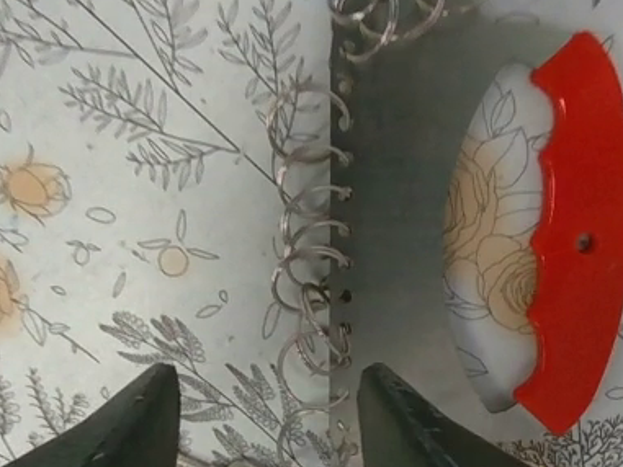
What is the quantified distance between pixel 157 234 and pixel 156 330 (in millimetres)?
30

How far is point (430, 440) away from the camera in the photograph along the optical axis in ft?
0.318

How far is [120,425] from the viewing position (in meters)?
0.101

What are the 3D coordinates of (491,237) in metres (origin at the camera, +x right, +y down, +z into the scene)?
(0.053, 0.002, 0.216)

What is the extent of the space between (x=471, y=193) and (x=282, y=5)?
7.7 centimetres

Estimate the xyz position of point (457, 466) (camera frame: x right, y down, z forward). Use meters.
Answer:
(0.018, 0.029, 0.088)

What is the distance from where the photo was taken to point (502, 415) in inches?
8.78

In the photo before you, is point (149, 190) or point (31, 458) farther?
point (149, 190)

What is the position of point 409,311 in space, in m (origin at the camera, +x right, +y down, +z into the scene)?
(0.030, 0.024, 0.217)

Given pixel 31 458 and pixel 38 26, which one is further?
pixel 38 26

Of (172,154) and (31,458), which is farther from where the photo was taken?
(172,154)

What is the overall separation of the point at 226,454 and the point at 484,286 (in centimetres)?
9.7

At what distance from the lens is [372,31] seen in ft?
0.676

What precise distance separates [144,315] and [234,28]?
0.294ft

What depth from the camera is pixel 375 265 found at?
21.5 centimetres

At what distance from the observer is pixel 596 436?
0.737 feet

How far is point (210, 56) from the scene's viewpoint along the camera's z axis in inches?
8.13

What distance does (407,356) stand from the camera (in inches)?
8.64

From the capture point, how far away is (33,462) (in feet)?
0.290

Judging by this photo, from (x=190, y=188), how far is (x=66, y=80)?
0.048m
